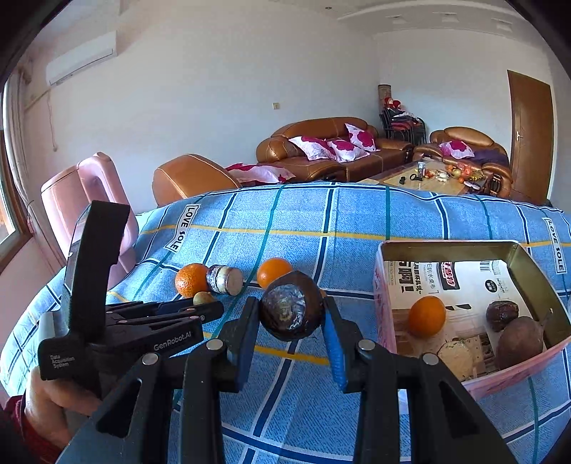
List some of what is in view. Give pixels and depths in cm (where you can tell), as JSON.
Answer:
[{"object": "pink chair", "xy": [89, 199]}, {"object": "open pink box", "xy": [384, 285], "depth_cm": 15.9}, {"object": "dark brown round fruit", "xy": [292, 310], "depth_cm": 10.7}]

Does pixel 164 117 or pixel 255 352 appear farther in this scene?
pixel 164 117

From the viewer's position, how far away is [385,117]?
3.090 metres

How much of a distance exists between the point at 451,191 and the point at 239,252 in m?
1.505

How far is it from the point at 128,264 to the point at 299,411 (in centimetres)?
35.9

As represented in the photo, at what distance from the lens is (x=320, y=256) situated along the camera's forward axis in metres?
0.263

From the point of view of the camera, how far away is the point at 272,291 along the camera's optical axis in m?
0.115

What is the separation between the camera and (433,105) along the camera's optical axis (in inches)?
103.20

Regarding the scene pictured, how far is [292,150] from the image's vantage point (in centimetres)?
219.4

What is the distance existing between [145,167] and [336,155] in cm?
199.2

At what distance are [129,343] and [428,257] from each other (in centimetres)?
27.2

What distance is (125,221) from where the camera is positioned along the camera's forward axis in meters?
0.107

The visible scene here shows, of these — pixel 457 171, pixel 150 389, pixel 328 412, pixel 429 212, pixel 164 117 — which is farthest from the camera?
pixel 164 117

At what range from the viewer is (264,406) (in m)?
0.129

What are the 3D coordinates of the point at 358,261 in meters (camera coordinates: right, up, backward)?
(0.083, -0.018, -0.248)

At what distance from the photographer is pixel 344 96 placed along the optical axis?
283.3 cm

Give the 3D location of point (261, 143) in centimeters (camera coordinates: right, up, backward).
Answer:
(-31.0, 119.9, -236.9)

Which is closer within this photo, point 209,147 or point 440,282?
point 440,282
